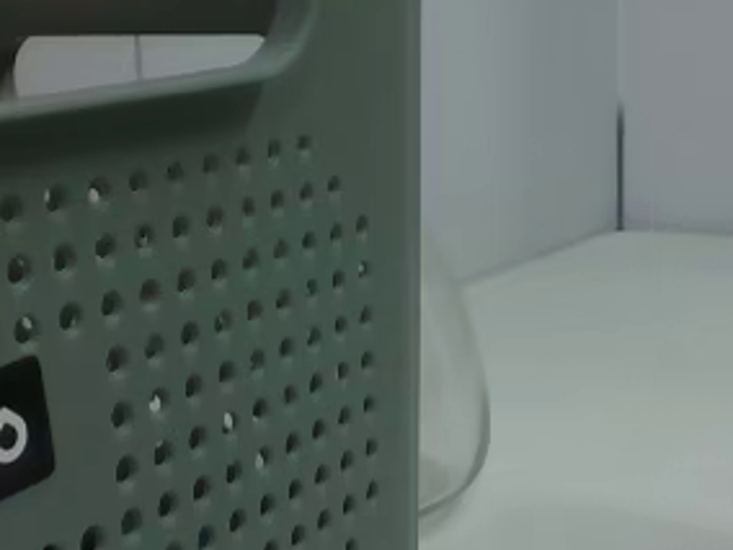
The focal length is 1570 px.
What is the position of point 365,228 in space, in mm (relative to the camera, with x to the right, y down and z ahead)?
(0, -10, 344)

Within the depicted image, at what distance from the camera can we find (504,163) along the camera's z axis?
847 millimetres

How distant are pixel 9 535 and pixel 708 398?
40.4cm

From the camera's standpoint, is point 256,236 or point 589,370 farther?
point 589,370

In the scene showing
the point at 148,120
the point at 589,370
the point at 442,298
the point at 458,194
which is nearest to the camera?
the point at 148,120

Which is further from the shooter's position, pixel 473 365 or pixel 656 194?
pixel 656 194

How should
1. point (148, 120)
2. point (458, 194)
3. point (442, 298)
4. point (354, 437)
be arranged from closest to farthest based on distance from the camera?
point (148, 120)
point (354, 437)
point (442, 298)
point (458, 194)

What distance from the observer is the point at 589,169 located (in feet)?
3.018

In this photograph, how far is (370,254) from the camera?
0.345 m

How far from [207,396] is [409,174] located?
0.272 ft

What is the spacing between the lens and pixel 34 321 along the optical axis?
26.1 cm

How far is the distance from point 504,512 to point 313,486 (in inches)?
7.16

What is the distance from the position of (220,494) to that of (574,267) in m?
0.567

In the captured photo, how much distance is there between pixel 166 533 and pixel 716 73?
0.670m

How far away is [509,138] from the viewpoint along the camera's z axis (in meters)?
0.849

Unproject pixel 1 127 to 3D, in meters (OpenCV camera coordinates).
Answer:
(-0.057, -0.023, 0.243)

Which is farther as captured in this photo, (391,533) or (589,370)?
(589,370)

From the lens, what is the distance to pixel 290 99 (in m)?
0.312

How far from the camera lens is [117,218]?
0.274 metres

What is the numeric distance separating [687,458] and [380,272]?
235 mm

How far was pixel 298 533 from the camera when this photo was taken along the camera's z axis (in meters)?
0.334

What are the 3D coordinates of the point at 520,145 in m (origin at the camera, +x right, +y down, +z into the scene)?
(0.082, -0.070, 0.857)

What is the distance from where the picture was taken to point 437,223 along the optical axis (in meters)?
0.805
